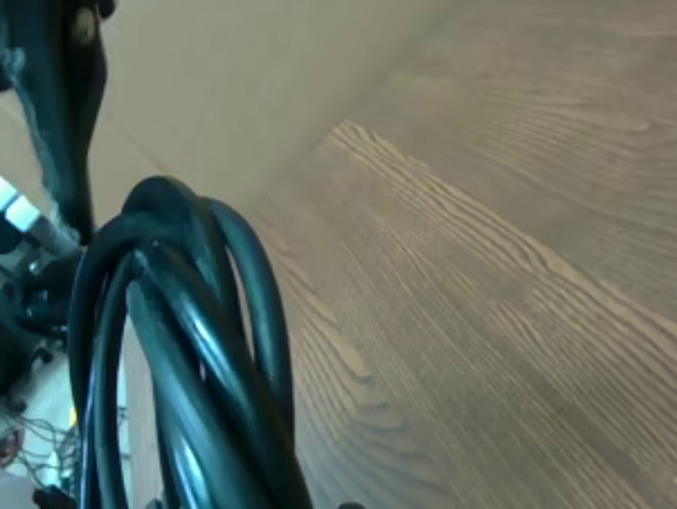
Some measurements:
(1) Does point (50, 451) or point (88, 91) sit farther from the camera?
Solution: point (50, 451)
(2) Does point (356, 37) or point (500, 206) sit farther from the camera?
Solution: point (356, 37)
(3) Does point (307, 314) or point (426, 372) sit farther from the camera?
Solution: point (307, 314)
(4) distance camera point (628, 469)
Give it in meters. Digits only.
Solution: 0.384
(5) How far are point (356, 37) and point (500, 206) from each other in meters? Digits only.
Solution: 0.429
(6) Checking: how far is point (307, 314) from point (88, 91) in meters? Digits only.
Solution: 0.551
